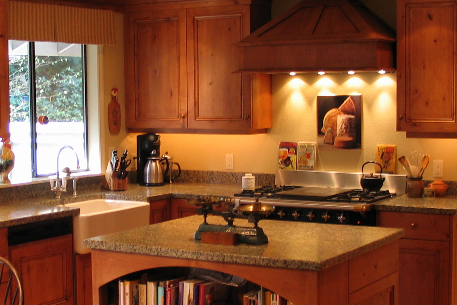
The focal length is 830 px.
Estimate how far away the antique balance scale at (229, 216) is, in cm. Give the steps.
Endpoints: (188, 201), (272, 206)
Real size ≈ 37.9 cm
Size in pixels = √((272 - 188)² + (206 - 201)²) = 84 px
Depth = focal length · real size / size in pixels = 830 · 37.9 / 84 = 374.5 cm
